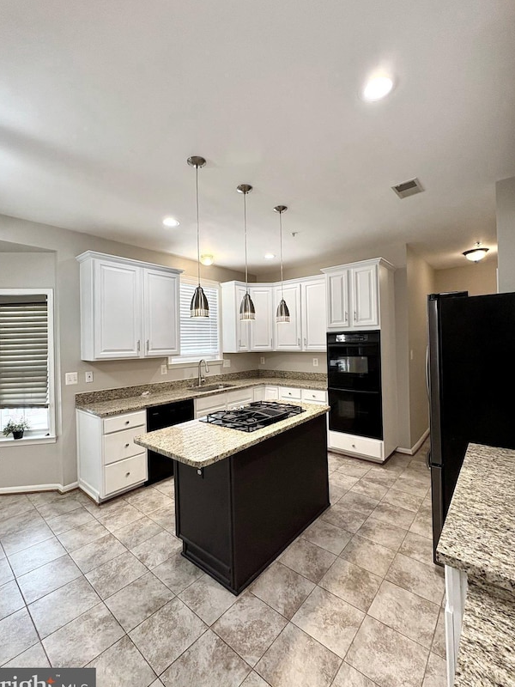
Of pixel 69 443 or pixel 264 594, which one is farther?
pixel 69 443

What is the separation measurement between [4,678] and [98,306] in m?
2.73

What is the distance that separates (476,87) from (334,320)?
108 inches

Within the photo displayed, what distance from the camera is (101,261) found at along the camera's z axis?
10.8ft

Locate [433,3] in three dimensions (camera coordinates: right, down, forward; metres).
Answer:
(0.67, -1.30, 1.19)

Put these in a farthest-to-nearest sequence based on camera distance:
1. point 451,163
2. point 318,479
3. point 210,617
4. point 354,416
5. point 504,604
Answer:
point 354,416 → point 318,479 → point 451,163 → point 210,617 → point 504,604

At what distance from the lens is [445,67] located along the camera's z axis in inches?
57.5

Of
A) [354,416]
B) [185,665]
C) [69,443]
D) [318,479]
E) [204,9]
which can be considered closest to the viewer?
[204,9]

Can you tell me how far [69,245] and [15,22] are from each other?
2.40 m

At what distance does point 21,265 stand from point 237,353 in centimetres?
320

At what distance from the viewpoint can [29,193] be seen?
8.33 ft

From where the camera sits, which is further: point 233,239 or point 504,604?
point 233,239

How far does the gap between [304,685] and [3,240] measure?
3.95m

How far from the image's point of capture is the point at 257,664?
1.51 metres

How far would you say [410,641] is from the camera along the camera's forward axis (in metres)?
1.62

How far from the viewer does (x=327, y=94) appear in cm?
160

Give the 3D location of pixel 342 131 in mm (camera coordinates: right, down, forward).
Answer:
(517, -1298, 1891)

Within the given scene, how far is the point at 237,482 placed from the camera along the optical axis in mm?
1962

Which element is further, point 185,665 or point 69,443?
point 69,443

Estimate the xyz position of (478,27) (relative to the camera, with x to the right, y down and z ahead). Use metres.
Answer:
(0.92, -1.32, 1.29)

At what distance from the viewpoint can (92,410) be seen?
309 cm

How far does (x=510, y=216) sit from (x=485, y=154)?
61cm

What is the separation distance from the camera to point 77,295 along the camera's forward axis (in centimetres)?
339
